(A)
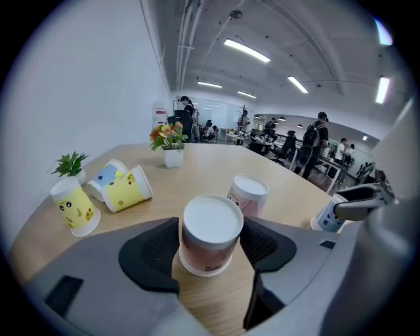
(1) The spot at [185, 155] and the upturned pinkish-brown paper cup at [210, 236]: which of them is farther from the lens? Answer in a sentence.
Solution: The spot at [185, 155] is the more distant one.
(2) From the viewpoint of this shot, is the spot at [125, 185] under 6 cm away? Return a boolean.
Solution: False
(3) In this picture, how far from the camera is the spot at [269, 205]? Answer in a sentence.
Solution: Its depth is about 21.4 cm.
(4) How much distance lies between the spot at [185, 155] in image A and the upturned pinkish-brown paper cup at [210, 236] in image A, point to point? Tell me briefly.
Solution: Straight line: 43.6 cm.
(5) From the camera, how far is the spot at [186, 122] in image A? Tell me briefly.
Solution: Looks like 176.7 cm.
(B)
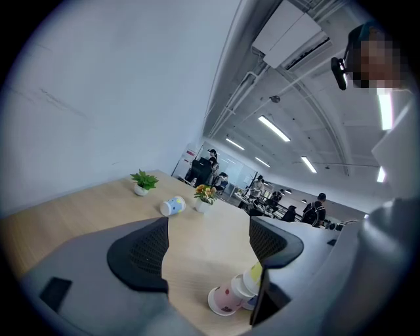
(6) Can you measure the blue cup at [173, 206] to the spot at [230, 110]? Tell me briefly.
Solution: About 305.7 cm.
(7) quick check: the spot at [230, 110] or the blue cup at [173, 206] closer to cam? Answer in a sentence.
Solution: The blue cup at [173, 206] is closer.
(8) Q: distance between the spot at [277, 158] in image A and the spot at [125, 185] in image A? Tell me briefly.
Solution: About 368.0 cm apart.
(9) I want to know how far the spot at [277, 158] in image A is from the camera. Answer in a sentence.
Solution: I'd say 290.5 cm.
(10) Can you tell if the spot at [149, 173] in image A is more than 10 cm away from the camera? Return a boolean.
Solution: True
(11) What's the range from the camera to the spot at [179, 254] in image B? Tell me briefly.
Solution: Depth: 21.1 cm.
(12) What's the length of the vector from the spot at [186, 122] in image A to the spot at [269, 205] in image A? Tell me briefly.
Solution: About 193.2 cm.
